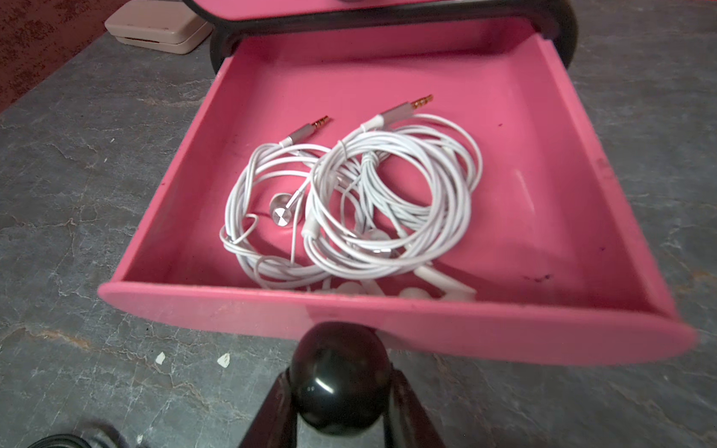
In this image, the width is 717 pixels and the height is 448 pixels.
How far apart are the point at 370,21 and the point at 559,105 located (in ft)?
0.295

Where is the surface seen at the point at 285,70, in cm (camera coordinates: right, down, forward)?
(-4.8, -9.3, 18.4)

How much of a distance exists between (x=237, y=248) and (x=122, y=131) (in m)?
0.319

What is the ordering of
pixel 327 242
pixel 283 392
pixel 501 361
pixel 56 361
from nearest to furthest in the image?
pixel 283 392 → pixel 327 242 → pixel 501 361 → pixel 56 361

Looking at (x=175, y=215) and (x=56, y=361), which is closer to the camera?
(x=175, y=215)

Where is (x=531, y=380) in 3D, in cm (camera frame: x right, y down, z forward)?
(9.6, 8.2, 16.9)

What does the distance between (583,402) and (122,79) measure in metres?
0.564

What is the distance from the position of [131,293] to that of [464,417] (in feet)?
0.565

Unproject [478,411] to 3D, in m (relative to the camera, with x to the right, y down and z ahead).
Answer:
(0.065, 0.096, 0.164)

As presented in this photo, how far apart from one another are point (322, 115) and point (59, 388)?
0.254 meters

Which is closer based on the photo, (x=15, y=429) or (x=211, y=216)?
(x=211, y=216)

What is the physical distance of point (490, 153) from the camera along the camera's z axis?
0.472 feet

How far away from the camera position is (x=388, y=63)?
17.7cm

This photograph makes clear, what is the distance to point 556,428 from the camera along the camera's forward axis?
0.158 meters

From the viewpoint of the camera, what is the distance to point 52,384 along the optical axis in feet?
0.618

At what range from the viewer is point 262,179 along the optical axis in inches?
5.51

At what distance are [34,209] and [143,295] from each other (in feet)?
1.035

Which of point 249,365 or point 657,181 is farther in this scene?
point 657,181

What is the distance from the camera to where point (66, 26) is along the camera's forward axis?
0.451 metres

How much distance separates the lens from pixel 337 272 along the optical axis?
11.1cm

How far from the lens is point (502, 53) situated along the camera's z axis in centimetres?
16.6

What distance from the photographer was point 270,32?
0.150 metres

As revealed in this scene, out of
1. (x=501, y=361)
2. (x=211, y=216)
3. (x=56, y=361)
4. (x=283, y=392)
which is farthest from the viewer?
(x=56, y=361)
